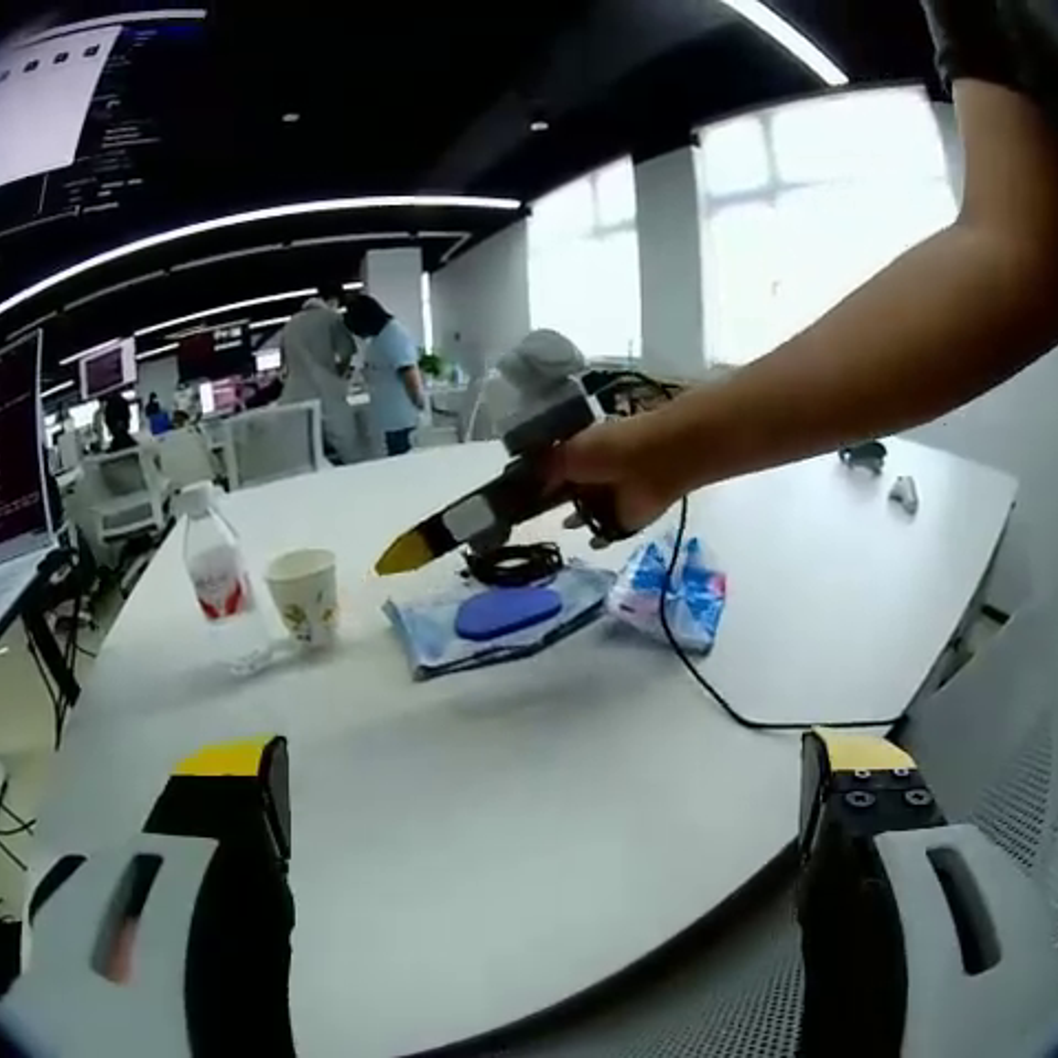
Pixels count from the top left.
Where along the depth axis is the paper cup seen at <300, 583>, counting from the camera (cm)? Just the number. 37.2
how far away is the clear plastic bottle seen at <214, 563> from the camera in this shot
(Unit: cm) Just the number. 32.7
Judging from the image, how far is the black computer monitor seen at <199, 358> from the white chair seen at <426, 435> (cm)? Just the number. 188.0
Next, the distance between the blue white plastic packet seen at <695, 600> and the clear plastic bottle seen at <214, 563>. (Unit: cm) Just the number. 41.7
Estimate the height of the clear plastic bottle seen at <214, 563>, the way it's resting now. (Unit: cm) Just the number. 16.1
